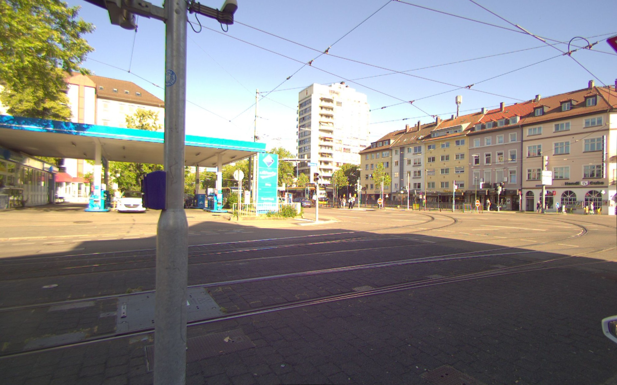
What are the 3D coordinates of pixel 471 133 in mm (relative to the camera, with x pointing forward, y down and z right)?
(62759, -11698, 31809)

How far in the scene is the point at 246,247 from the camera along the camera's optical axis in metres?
8.11

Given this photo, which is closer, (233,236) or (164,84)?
(164,84)

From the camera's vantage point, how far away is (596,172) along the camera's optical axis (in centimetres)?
4589

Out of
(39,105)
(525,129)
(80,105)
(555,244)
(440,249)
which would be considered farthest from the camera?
(525,129)

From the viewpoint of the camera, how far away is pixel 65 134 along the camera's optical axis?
19.7 meters

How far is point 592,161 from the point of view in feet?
152

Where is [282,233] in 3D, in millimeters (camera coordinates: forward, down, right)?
(11399, 1324, -1012)

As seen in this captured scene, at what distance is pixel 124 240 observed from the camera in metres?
9.26

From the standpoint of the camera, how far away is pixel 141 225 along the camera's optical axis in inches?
551

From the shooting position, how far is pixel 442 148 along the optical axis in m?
68.3

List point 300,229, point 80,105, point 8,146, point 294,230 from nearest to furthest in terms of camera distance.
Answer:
point 294,230 < point 300,229 < point 8,146 < point 80,105

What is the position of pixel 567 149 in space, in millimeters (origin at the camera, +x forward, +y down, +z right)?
(48959, -6840, 39740)

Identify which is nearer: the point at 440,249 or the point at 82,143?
the point at 440,249

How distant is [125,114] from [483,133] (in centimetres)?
6331

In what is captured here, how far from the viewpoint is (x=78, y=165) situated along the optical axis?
48.2m

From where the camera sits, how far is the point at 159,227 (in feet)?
45.0

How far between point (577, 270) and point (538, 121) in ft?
191

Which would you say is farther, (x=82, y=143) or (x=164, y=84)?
(x=82, y=143)

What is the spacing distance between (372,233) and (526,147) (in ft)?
183

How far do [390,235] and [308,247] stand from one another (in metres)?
3.90

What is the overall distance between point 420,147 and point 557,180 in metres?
28.3

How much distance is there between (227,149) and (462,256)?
20.7 metres
